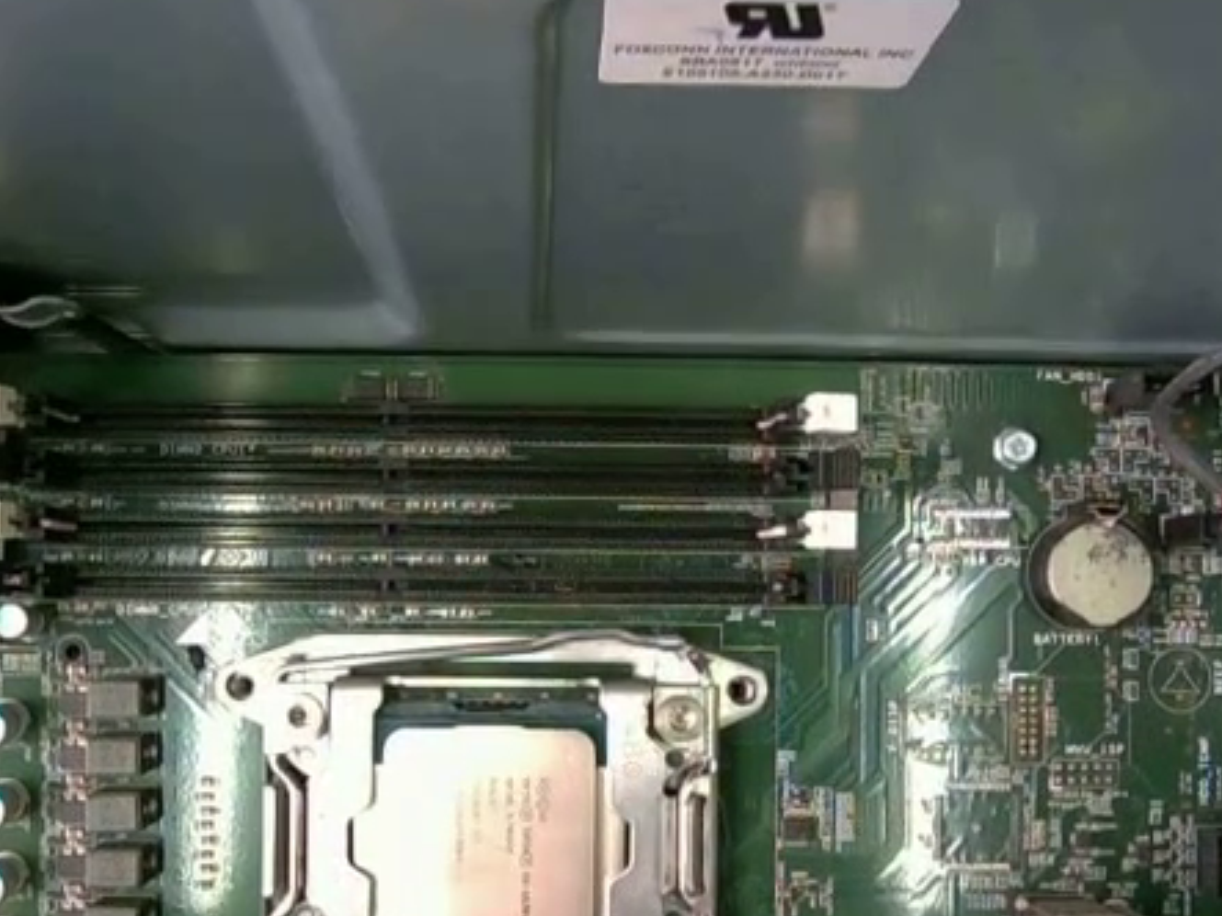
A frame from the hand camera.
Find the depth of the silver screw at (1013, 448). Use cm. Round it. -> 21
